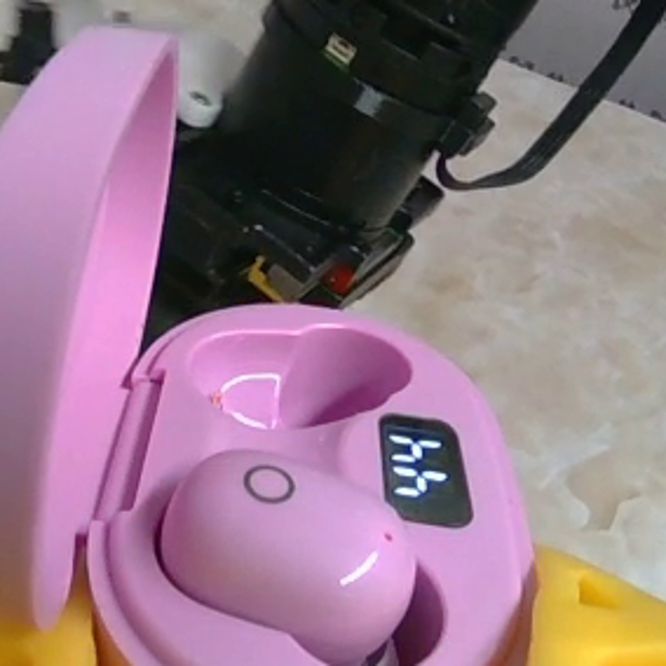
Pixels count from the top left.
### To crop this photo so the seated earbud at <275, 542> stays in but the lid is cut off, which side should I trim from, left or right?
left

### If a vertical crop line were drawn between the lid and the seated earbud at <275, 542>, which side, right or left, should you keep to retain the lid?
left

### If the photo is trimmed a little at a time from the top, which of the seated earbud at <275, 542> or the lid gets cut off first?
the lid

